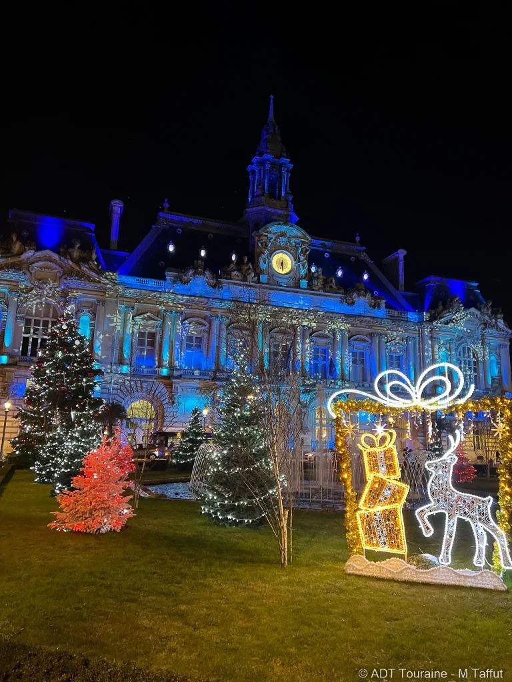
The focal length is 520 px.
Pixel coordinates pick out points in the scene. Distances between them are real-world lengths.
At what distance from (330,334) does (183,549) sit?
3342 cm

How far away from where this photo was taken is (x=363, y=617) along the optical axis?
6859 millimetres

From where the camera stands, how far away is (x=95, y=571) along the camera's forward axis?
28.5 ft

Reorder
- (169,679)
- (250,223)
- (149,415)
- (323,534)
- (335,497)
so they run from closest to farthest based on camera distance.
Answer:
(169,679) → (323,534) → (335,497) → (149,415) → (250,223)

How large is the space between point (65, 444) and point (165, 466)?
11.8 metres

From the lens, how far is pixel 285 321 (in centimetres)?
4103

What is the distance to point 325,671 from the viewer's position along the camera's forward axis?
5.39 metres

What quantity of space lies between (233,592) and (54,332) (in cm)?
2072

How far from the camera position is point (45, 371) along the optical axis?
24.7 metres

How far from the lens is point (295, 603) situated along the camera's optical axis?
7.34 meters

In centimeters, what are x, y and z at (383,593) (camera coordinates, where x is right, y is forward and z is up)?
(195, 792, -385)

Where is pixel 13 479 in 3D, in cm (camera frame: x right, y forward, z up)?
(-971, 2078, -554)

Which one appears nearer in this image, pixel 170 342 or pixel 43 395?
pixel 43 395

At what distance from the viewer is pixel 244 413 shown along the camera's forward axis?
13.2 m

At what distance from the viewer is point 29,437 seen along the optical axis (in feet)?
79.4

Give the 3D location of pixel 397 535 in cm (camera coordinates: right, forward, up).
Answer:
(252, 921, -345)

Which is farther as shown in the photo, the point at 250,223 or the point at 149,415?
the point at 250,223

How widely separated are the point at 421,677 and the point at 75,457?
1270 cm

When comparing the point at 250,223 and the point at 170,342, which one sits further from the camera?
the point at 250,223

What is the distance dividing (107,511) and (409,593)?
685 cm

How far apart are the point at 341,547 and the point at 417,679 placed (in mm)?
5816

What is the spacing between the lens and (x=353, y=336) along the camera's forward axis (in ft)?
143

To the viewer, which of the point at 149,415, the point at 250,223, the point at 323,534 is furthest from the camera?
the point at 250,223
